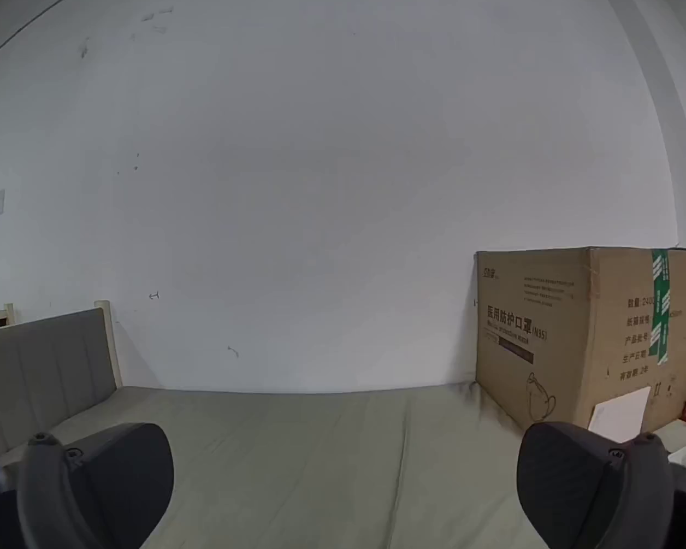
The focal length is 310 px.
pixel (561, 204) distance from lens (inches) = 41
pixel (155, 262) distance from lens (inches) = 43
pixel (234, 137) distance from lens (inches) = 43
